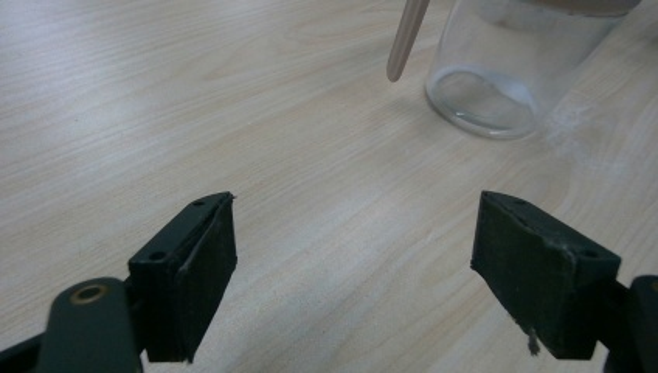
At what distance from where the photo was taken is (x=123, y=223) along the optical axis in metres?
0.15

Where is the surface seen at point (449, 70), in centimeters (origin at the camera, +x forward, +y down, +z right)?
(20.0, -6.9, 7.1)

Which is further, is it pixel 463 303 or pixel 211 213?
pixel 463 303

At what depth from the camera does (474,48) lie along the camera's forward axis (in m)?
0.18

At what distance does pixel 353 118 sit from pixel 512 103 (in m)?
0.09

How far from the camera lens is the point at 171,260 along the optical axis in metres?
0.06

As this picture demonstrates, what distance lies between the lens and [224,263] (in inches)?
3.46

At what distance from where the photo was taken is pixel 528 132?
0.675 ft

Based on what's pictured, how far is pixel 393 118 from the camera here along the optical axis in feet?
0.68

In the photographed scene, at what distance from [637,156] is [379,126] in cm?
15.9

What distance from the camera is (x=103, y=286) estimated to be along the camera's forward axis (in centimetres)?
6.2

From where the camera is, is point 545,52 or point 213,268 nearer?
point 213,268

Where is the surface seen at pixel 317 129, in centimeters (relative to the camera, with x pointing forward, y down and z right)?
(19.5, -3.3, -0.7)

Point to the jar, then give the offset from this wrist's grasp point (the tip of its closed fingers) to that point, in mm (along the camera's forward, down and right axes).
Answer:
(503, 70), offset (65, -69, 83)

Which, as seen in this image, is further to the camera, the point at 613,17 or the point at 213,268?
the point at 613,17

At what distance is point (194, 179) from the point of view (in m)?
0.17

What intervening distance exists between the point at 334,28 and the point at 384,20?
0.05 m

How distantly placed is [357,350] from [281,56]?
195 millimetres

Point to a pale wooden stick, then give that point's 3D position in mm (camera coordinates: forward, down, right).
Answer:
[404, 38], at (180, -80, 40)
